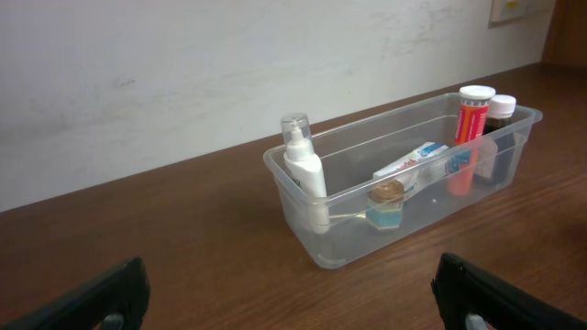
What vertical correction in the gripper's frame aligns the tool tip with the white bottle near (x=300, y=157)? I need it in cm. Down by 6.0cm
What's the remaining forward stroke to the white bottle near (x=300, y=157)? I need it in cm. ~21.9cm
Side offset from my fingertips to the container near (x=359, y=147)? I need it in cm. Right by 9.1cm
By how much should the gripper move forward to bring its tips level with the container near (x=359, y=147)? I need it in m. ~0.311m
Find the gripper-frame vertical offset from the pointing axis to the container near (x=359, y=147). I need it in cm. Down by 8.6cm
